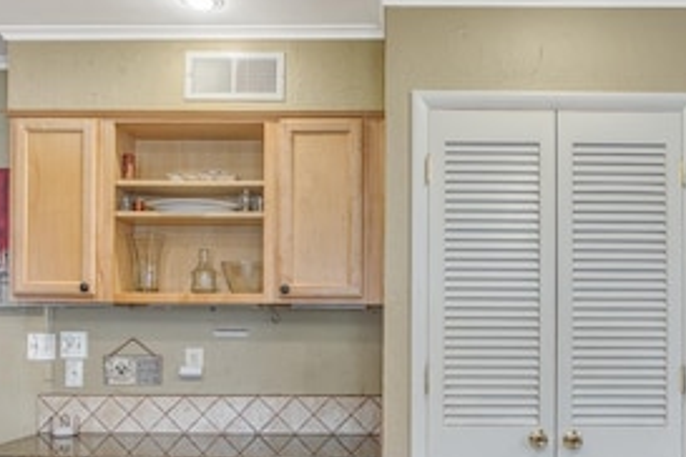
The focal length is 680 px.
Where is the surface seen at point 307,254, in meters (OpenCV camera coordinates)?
(-0.13, 0.12, 2.80)

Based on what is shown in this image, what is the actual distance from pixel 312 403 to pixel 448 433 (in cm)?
81

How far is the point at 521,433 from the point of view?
238 cm

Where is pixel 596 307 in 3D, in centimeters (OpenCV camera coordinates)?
(95, 30, 242)

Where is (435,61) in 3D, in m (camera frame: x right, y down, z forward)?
(0.36, -0.60, 2.61)

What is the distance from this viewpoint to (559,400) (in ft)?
7.82

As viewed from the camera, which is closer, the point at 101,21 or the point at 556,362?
the point at 556,362

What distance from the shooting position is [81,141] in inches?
119

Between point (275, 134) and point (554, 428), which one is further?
point (275, 134)

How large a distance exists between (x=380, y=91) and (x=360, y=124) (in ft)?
0.54

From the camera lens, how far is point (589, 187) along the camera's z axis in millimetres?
2490

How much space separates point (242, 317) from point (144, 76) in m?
1.10

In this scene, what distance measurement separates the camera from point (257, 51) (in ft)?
9.88

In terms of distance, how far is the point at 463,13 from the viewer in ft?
8.63

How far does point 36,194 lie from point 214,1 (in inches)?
42.7

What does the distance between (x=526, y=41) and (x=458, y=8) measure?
0.92 ft

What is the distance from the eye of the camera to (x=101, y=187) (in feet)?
9.75

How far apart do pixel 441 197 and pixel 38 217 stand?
168 cm

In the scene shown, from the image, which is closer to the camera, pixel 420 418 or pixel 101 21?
pixel 420 418

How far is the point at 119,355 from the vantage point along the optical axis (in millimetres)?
3162

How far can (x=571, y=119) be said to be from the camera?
2.54 meters
